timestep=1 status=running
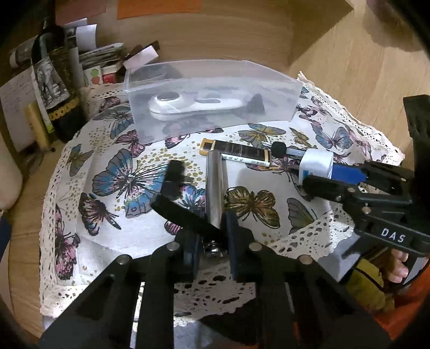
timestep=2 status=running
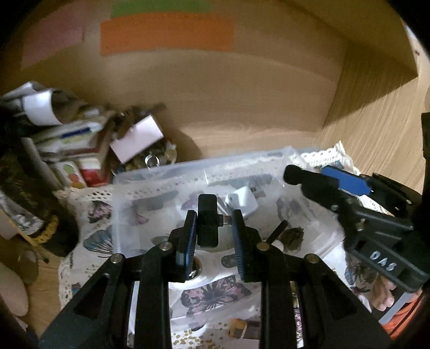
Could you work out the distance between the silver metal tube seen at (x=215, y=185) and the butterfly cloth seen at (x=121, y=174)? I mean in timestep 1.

0.097 metres

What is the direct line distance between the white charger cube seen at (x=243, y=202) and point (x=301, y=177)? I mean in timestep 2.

It's about 0.089 metres.

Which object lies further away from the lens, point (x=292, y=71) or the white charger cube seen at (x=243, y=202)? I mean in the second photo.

Point (x=292, y=71) is further away.

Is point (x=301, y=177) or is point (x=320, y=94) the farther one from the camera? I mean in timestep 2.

Point (x=320, y=94) is farther.

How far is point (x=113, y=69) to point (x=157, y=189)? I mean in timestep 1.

I get 0.260 metres.

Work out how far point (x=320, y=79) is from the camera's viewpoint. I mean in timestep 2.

Looks like 0.284 metres.

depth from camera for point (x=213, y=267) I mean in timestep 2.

I'd estimate 0.142 metres.

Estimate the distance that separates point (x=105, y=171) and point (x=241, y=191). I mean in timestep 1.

I get 0.143 metres.

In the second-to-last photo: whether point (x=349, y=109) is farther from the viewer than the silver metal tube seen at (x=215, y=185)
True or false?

true

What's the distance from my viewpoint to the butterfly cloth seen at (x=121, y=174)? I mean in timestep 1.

0.150 metres.

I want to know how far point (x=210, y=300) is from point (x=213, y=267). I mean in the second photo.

The distance is about 0.045 metres.

